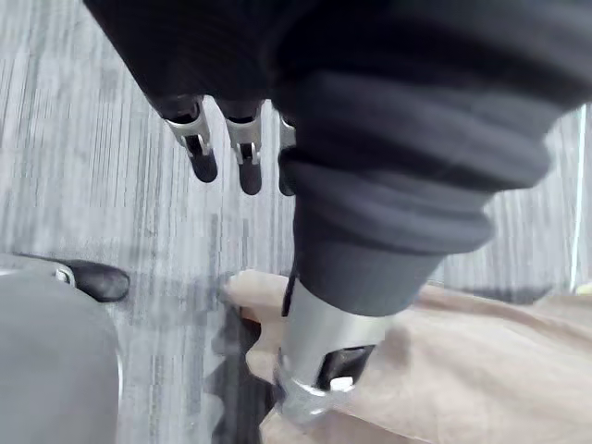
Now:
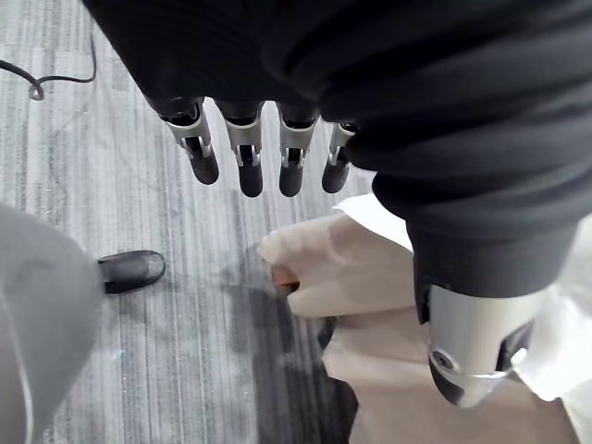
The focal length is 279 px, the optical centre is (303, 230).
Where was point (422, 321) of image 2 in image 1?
on the gripper
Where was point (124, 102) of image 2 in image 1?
[109, 113]
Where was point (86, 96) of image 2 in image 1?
[69, 106]
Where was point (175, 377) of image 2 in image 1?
[128, 400]
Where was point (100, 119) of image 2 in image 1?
[81, 129]
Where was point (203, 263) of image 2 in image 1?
[170, 286]
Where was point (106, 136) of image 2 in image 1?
[86, 147]
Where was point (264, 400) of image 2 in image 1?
[215, 429]
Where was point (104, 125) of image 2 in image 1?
[84, 135]
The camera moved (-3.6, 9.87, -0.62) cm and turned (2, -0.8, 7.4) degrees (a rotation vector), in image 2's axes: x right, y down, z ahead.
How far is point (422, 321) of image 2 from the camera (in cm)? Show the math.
Match in image 1: it moves with the camera, so can't triangulate
Estimated depth ≈ 8.5 cm
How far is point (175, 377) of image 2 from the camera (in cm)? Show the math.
Match in image 1: (128, 400)
Lens distortion: small
Corrected for the turn = (128, 400) rotated by (-2, 0.8, -7.4) degrees = (154, 434)
Parallax in y = 434 - 377 = 57 px
Pixels from centre = 434 - 230 = 204 px
Depth = (focal length · move down - pixels from centre · move ahead) / parallax = (279 · 9.87 - 204 · (-0.62)) / 57 = (2753.73 - (-126.48)) / 57 = 2880.21 / 57 = 50.5 cm
